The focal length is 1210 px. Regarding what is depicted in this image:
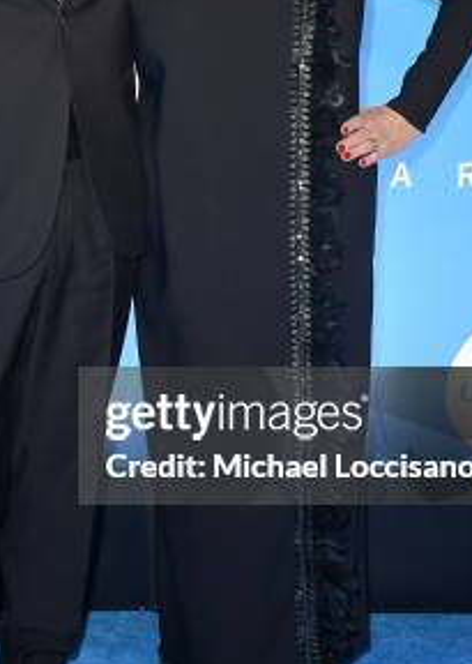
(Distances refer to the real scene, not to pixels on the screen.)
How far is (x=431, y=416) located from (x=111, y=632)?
2.88 ft

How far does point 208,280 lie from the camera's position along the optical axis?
2.00m

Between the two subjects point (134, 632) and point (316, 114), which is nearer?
point (316, 114)

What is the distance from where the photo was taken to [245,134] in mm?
1919

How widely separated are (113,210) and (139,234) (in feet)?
0.24

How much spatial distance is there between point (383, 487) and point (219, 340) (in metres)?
1.00

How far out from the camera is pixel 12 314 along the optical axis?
200cm

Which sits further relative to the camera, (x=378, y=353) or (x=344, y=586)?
(x=378, y=353)

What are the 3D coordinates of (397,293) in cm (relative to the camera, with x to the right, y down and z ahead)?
(37, -9, 283)

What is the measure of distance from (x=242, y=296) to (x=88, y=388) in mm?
346

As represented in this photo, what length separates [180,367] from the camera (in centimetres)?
206

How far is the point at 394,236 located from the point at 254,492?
35.7 inches

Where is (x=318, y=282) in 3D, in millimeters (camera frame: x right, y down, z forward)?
(133, -81, 1977)

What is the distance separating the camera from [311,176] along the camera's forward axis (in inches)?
76.4

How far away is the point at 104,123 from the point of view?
6.38 feet

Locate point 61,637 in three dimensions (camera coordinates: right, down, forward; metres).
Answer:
(-0.32, 0.56, 2.28)

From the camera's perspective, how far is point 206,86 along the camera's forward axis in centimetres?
190

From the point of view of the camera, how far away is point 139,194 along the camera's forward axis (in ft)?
6.63

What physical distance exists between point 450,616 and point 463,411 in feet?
1.50

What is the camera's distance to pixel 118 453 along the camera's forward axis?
285 centimetres

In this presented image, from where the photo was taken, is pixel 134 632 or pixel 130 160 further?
pixel 134 632
